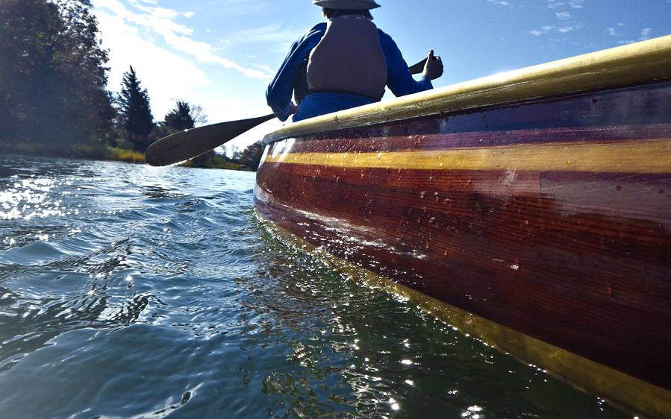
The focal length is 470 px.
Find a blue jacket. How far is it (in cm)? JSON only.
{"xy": [331, 99], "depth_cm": 168.9}
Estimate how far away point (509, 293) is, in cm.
87.7
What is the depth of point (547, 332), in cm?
84.3
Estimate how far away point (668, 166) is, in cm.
73.4
